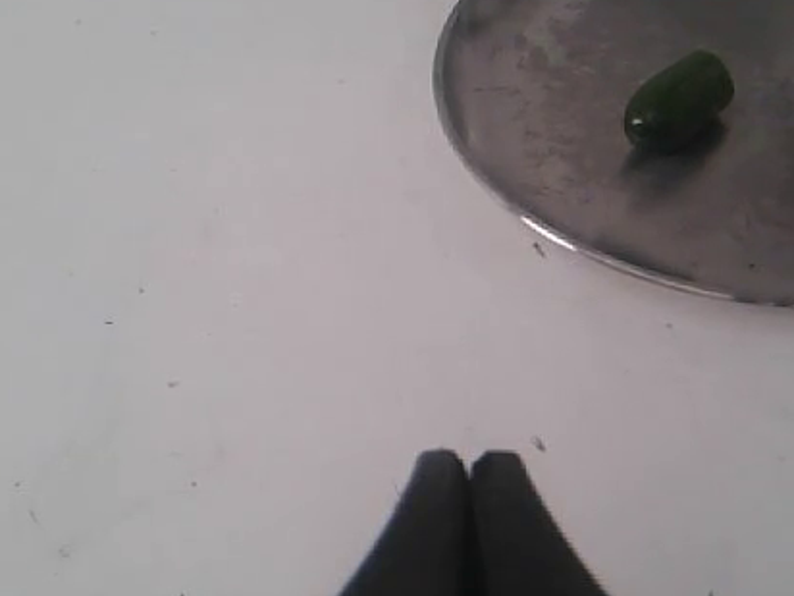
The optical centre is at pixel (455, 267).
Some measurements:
Q1. Output the position of the vegetable relative to the camera: x, y, z in m, axes x right, y down, z forward.
A1. (0.077, -0.058, 0.322)

